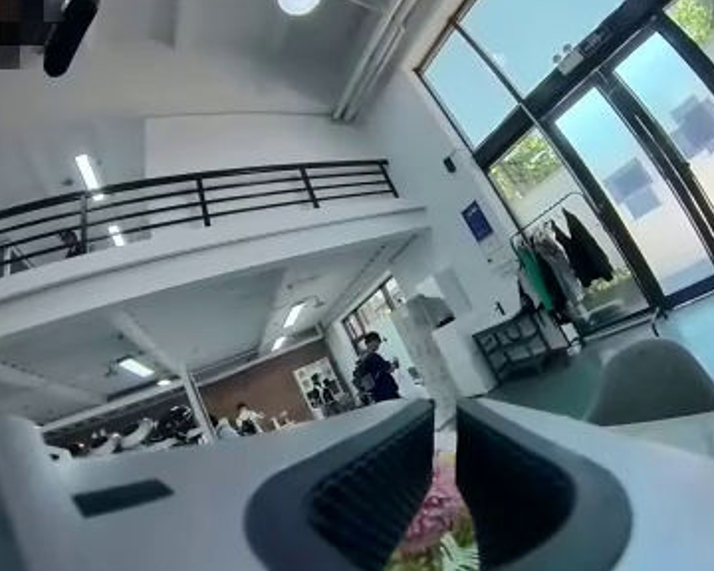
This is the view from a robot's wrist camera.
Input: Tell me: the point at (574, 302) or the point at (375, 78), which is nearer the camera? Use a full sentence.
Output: Weighing the point at (574, 302) against the point at (375, 78) for camera distance, the nearer is the point at (574, 302).
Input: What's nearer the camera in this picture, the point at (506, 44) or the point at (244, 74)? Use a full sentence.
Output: Of the point at (244, 74) and the point at (506, 44), the one nearer the lens is the point at (506, 44).
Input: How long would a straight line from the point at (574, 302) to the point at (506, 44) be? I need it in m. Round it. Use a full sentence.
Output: Going straight from the point at (574, 302) to the point at (506, 44) covers 3.3 m.
